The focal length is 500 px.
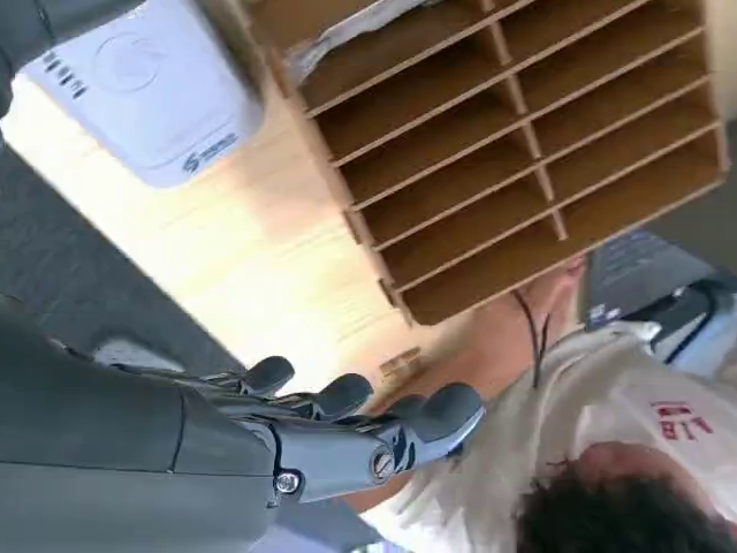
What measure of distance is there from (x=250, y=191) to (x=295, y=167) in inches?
1.40

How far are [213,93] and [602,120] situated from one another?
20.7cm

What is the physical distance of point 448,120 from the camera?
0.272m

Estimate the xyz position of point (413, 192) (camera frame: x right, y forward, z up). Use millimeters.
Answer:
(25, 281, 46)

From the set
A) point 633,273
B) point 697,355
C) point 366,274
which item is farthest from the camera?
point 697,355

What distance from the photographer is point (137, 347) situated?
1419 millimetres

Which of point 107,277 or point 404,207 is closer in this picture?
point 404,207

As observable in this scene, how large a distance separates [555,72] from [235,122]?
17.4 centimetres

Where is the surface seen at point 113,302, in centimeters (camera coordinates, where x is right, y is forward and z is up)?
(-68.4, 127.9, -6.9)

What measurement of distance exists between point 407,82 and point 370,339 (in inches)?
12.06

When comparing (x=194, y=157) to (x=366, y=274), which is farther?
(x=366, y=274)

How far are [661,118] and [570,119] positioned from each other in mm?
57

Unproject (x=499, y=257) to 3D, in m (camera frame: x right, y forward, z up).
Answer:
(0.076, 0.299, 0.011)

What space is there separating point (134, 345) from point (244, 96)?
1.332 m

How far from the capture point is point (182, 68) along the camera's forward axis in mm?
246

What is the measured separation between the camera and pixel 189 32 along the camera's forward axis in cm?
23.7

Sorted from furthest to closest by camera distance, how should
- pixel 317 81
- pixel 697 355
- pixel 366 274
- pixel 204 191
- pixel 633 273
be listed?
pixel 697 355 → pixel 633 273 → pixel 366 274 → pixel 204 191 → pixel 317 81

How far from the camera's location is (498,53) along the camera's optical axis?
0.803 feet

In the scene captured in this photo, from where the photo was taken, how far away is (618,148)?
0.288 metres

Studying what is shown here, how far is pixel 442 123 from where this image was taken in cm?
27.2

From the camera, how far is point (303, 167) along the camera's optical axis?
1.143 feet

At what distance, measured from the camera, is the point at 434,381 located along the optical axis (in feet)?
1.968

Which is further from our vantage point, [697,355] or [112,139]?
[697,355]
